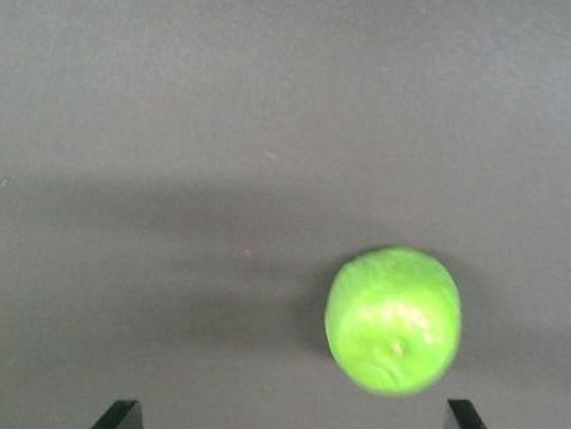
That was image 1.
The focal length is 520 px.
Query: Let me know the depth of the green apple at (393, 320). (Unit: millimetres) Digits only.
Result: 244
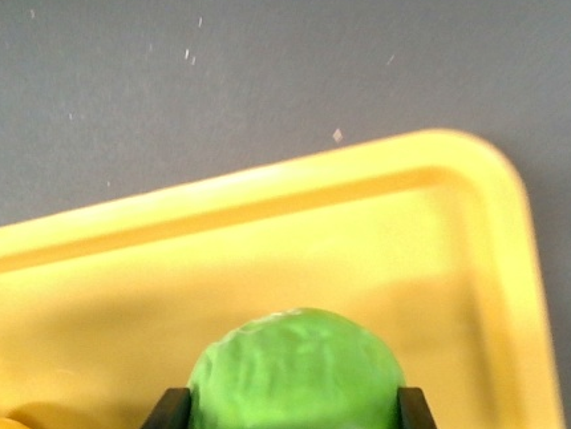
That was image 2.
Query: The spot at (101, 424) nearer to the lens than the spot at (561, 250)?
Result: no
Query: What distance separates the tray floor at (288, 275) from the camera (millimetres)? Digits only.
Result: 243
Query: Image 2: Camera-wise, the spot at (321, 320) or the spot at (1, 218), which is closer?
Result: spot at (321, 320)
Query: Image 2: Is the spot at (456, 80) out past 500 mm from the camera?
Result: no
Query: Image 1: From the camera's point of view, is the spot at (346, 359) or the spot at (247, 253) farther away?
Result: spot at (247, 253)
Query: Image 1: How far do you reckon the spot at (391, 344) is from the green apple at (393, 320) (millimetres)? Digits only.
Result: 12
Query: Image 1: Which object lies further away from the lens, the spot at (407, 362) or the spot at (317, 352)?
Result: spot at (317, 352)
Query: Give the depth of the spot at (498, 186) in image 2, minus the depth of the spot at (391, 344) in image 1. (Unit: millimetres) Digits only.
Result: -44
